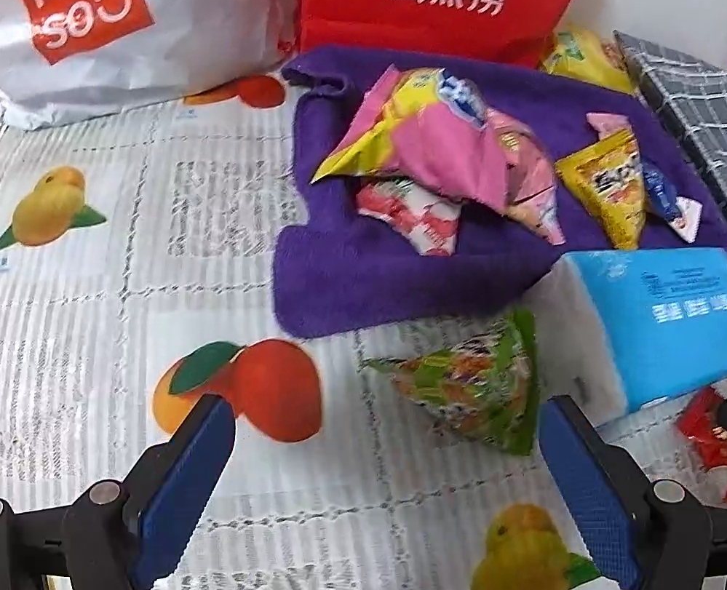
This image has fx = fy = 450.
<question>how far away is the point at (22, 452) from the camera in this shot</question>
<answer>16.5 cm</answer>
<question>Depth ordering question: the point at (414, 4) in front of the point at (141, 441) relative to the camera? Reply YES or NO.</question>
<answer>NO</answer>
<question>From this vantage point, how far off is the point at (527, 303)?</question>
<answer>24.4 cm</answer>
<question>Which is more close to camera, the point at (208, 359) or the point at (408, 58)?</question>
<answer>The point at (208, 359)</answer>
<question>camera to the point at (113, 297) distance pls</question>
<answer>21.6 cm</answer>
